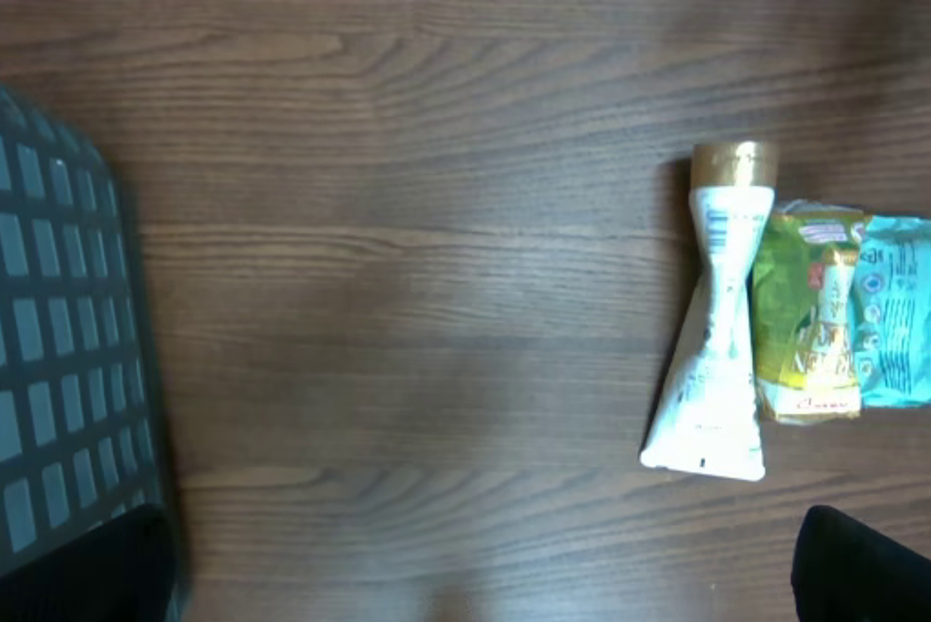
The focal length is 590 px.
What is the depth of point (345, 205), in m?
0.39
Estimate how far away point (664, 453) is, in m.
0.39
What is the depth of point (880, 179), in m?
0.39
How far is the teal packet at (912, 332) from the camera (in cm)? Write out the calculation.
Actual size: about 12.0 cm
Endpoints: (912, 217), (912, 405)
Size in the image = 405 - 217 = 188 px
Depth = focal length * actual size / size in the image = 590 * 12.0 / 188 = 37.7 cm
